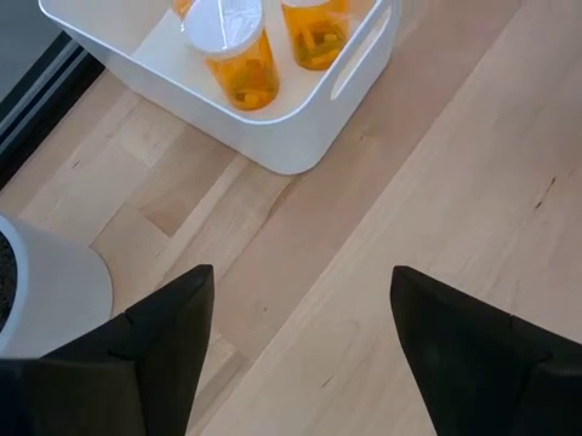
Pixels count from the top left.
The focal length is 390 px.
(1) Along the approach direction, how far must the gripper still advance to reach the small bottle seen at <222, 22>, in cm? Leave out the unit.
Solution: 14.7
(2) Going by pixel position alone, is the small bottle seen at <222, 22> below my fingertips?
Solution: no
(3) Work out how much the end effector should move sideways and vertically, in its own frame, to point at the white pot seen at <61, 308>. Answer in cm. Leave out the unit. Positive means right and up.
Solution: -12.1, -6.1
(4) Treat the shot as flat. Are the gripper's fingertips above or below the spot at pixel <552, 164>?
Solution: below
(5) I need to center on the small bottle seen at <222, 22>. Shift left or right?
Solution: left
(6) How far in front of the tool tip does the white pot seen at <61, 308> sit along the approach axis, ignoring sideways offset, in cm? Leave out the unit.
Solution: 8.6
